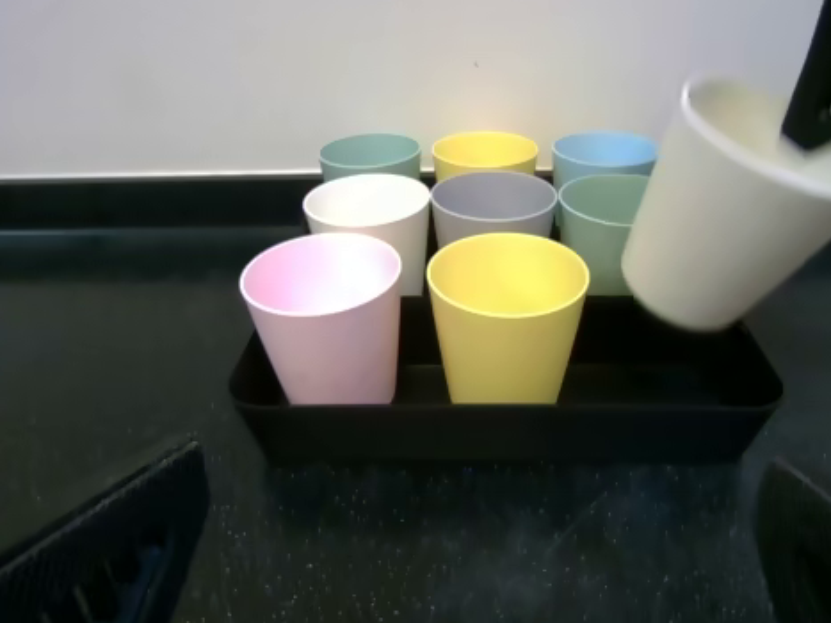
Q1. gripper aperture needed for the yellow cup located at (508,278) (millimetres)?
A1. Around 62 millimetres.

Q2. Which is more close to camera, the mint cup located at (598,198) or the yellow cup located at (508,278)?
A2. The yellow cup.

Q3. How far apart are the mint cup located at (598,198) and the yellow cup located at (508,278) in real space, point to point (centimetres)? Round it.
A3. Around 10 centimetres.

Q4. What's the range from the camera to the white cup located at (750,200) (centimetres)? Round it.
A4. Around 19 centimetres.

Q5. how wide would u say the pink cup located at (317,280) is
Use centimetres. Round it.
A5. Around 6 centimetres.

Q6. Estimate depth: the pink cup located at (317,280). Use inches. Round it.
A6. Around 11 inches.

